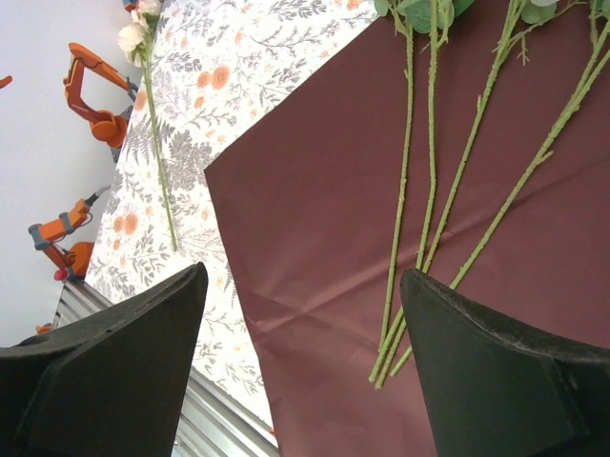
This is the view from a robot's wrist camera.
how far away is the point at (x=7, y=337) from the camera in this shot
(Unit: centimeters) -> Approximately 72.7 centimeters.
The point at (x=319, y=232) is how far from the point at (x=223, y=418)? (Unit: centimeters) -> Just about 28.4 centimeters.
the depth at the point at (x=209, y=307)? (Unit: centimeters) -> Depth: 54.1 centimeters.
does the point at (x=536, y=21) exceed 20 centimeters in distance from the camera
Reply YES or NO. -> YES
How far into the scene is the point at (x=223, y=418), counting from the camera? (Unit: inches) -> Its depth is about 19.6 inches.
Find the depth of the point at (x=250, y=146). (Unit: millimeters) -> About 538 millimeters from the camera.
